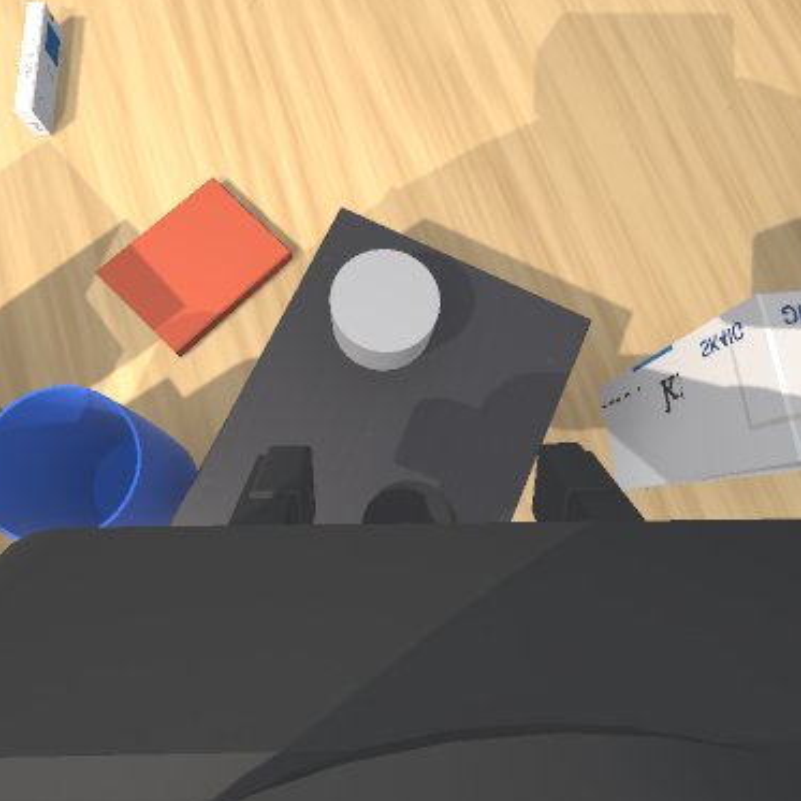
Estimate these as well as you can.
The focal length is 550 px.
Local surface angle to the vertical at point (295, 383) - 90°
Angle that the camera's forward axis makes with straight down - 14°
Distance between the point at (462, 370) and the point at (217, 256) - 11.8 cm
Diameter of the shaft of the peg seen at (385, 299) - 3.3 cm
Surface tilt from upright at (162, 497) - 1°
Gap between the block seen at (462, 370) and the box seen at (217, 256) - 2.2 cm
